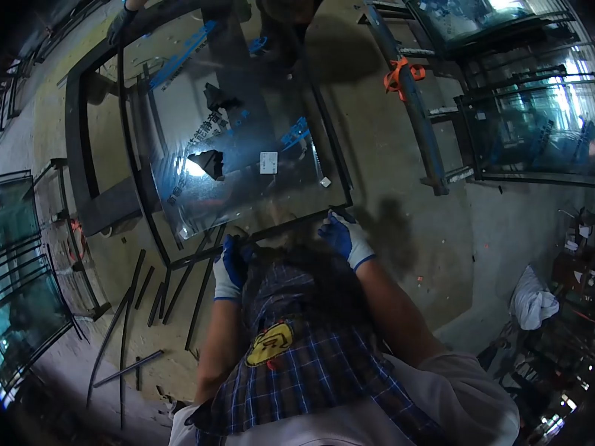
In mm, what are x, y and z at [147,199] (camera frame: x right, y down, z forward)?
(-406, -67, 518)

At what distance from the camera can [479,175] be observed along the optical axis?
3.469ft

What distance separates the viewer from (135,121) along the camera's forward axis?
82.1cm

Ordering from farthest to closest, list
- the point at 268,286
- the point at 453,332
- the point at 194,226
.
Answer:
1. the point at 453,332
2. the point at 194,226
3. the point at 268,286

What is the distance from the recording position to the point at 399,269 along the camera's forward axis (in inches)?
54.13

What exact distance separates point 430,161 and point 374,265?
0.967 meters

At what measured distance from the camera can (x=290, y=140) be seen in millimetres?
516

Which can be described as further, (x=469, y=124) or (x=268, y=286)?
(x=469, y=124)

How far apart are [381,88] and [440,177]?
678 mm

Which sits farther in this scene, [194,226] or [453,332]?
[453,332]

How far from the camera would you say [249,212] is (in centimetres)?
120.4

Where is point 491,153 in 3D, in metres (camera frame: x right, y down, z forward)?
(1.335, -0.504, 1.107)

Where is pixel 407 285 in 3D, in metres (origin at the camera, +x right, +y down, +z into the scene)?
(0.753, 0.425, 1.399)

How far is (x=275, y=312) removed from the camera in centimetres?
44.4

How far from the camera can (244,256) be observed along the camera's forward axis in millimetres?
565

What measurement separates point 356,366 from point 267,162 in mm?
446

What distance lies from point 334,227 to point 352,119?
0.941 m

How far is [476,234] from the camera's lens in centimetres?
149.2

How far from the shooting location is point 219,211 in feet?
3.849

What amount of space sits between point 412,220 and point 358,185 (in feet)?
1.417

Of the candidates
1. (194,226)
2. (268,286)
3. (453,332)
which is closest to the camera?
(268,286)

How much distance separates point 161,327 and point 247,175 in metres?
1.264
